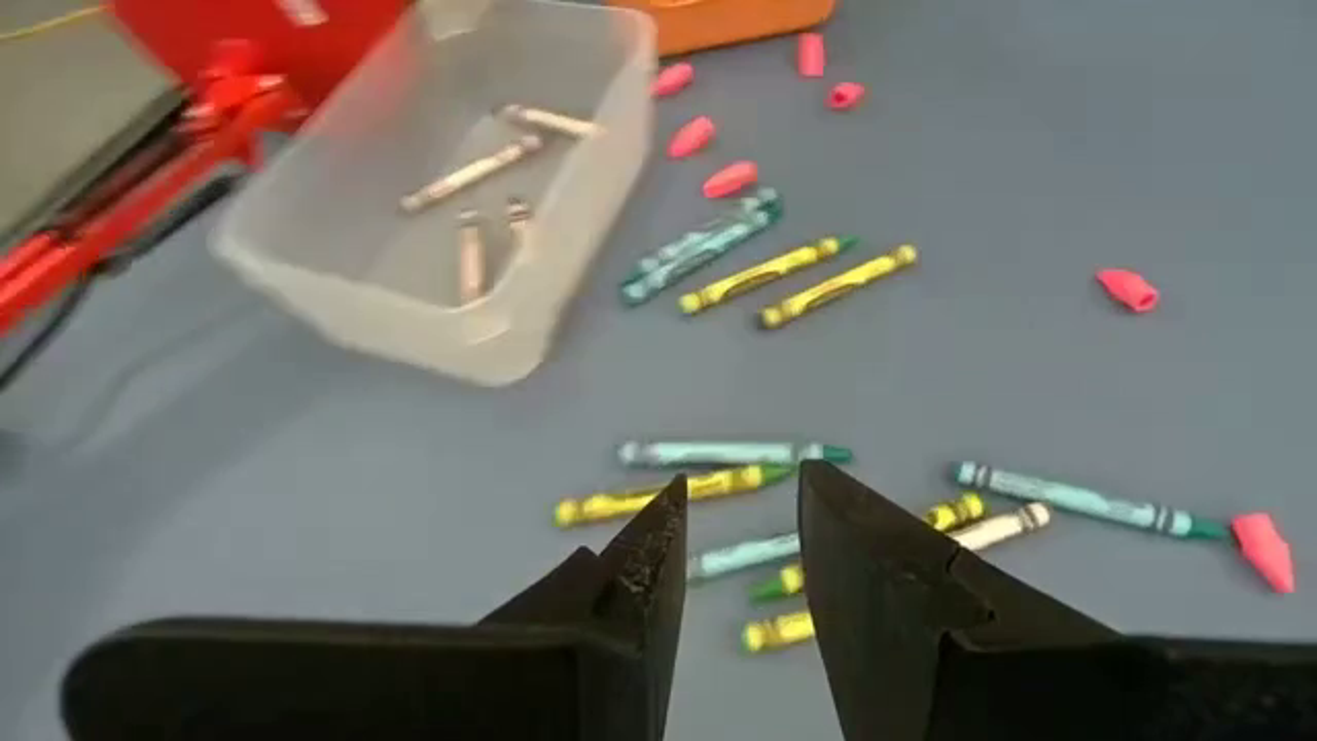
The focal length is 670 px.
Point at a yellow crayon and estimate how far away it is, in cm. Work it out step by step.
Position in the image: (793, 307)
Endpoints: (759, 323), (915, 251)
Size in the image = sqrt((915 - 759)^2 + (323 - 251)^2) = 172 px
Actual size ≈ 8.0 cm
Distance from the camera = focal length * actual size / size in the image = 670 * 8.0 / 172 = 31.2 cm
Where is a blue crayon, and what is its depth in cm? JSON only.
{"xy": [1145, 515], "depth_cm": 23.3}
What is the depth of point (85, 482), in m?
0.282
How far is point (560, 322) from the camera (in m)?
0.303
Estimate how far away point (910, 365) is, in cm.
27.8
